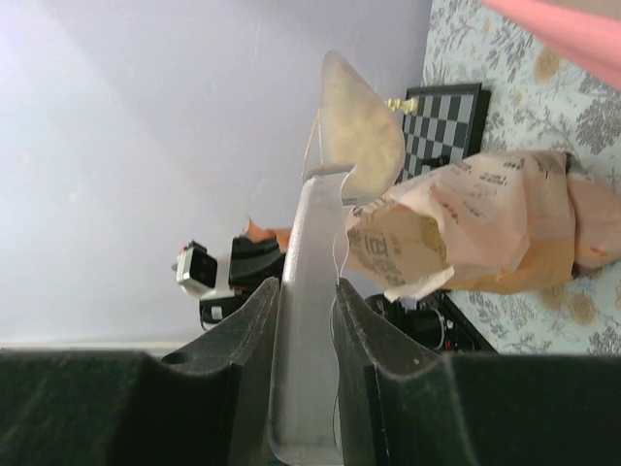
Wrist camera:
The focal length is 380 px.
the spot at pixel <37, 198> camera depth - 80.5 centimetres
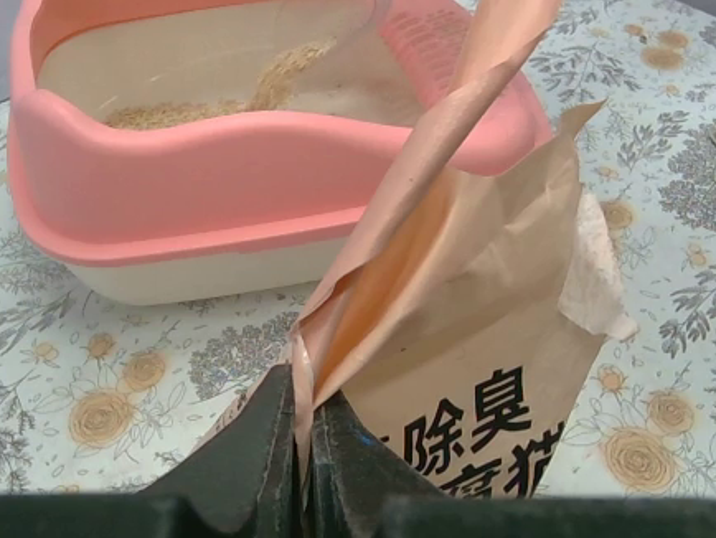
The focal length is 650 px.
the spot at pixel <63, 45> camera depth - 50.7 centimetres
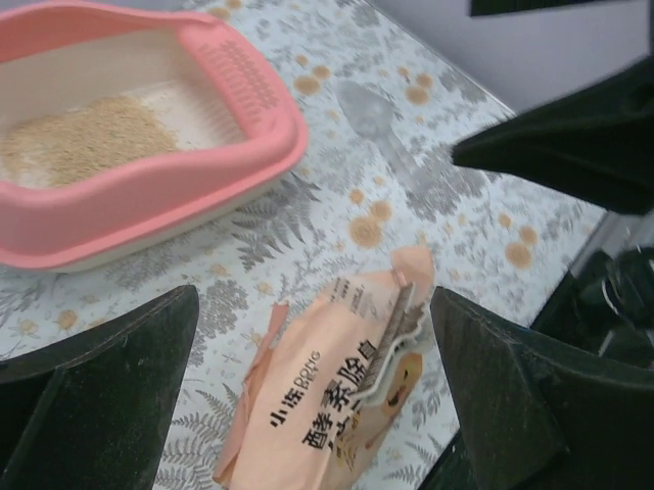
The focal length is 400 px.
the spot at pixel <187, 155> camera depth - 37.9 centimetres
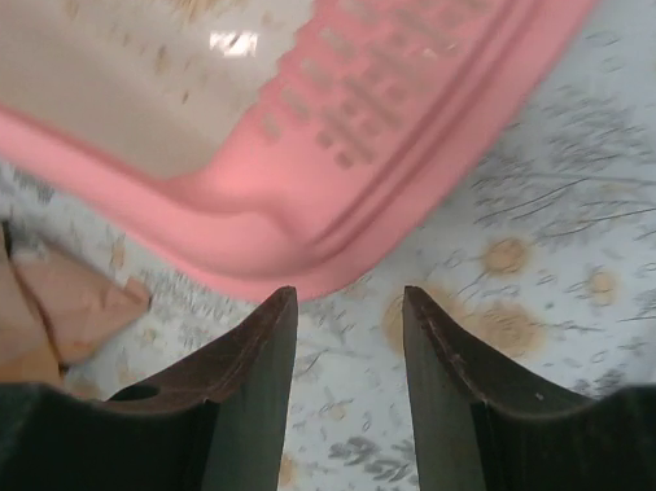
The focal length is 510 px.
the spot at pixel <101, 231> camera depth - 33.1 centimetres
